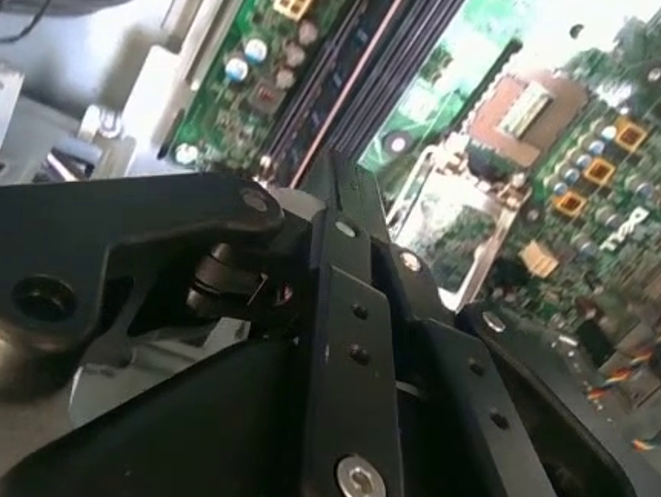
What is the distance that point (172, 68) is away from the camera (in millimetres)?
223

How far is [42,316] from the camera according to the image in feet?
0.224

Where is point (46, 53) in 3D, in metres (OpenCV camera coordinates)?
(-0.107, -0.074, 0.222)

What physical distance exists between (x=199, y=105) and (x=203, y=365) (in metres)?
0.166

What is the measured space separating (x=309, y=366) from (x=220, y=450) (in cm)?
1.5

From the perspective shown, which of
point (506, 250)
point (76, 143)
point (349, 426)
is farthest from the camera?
point (506, 250)

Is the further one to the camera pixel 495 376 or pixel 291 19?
pixel 291 19

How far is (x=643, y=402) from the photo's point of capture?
28.5cm

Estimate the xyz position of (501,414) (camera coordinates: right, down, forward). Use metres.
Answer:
(0.023, 0.023, 0.085)

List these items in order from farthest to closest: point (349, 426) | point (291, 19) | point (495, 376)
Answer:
point (291, 19), point (495, 376), point (349, 426)

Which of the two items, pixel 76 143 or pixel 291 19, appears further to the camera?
pixel 76 143

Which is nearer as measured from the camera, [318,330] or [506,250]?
[318,330]

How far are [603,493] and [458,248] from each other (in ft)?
0.639

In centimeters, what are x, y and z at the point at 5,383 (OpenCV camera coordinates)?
(-3.5, 1.4, 6.5)

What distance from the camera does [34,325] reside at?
0.065m

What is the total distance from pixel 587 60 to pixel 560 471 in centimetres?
18.5

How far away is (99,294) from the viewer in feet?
0.240

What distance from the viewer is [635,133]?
25.0 cm

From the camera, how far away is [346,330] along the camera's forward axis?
86 millimetres

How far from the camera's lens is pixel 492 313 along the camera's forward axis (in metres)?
0.120

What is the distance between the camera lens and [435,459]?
0.267ft

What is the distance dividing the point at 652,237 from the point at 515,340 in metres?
0.215

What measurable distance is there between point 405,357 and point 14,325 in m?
0.060
